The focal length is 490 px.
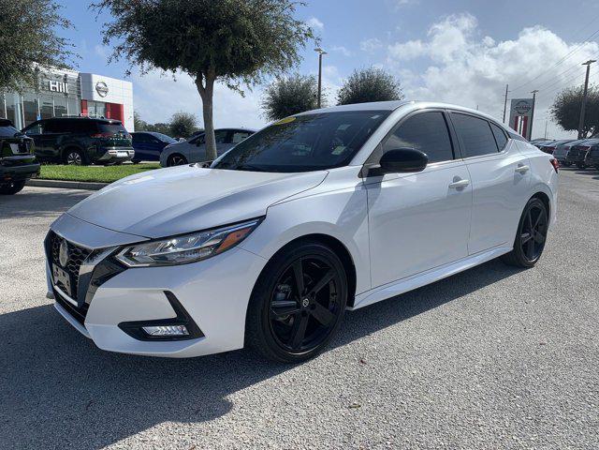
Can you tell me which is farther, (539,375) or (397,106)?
(397,106)

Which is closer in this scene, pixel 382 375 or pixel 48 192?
pixel 382 375

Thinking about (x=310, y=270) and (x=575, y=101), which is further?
(x=575, y=101)

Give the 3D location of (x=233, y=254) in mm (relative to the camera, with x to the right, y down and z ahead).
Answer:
(-345, 154, 2549)

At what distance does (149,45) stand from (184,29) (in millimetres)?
993

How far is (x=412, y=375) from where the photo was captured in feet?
9.39

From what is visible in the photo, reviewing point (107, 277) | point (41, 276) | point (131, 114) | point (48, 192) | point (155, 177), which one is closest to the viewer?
point (107, 277)

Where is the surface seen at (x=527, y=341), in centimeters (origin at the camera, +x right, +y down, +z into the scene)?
(156, 80, 334)

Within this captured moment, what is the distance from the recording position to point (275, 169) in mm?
3469

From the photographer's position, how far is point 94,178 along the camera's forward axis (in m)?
11.7

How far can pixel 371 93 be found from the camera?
34906 millimetres

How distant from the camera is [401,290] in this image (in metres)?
3.48

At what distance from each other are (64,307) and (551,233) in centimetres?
627

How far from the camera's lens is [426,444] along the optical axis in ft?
7.32

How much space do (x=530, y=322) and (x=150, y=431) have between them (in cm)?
281

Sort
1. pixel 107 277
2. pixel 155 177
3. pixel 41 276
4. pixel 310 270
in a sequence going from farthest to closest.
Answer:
pixel 41 276 > pixel 155 177 > pixel 310 270 > pixel 107 277

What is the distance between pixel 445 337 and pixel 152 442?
206 centimetres

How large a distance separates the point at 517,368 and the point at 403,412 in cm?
91

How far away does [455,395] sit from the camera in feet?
8.70

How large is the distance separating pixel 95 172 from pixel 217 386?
1163cm

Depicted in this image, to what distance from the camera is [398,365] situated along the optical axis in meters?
2.99

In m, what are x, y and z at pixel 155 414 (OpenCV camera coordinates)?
(-0.73, 0.96, 2.47)

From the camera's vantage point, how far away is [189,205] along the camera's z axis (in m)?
2.75
